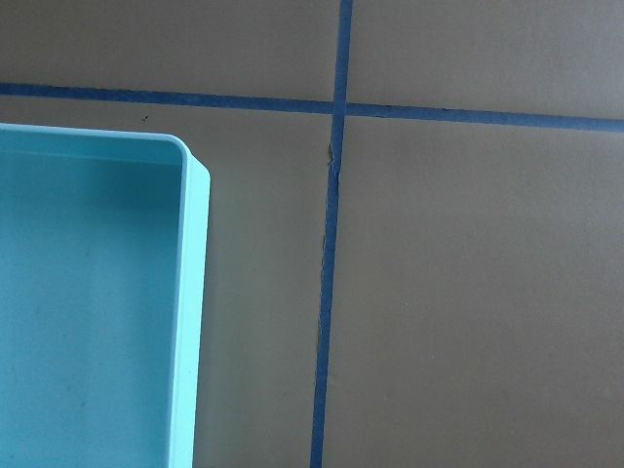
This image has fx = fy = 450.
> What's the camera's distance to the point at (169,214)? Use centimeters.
37.8
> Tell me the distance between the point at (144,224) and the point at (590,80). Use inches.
15.4
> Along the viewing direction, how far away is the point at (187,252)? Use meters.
0.317
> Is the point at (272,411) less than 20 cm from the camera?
No
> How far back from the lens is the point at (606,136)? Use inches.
14.9
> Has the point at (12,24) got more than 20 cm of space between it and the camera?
Yes
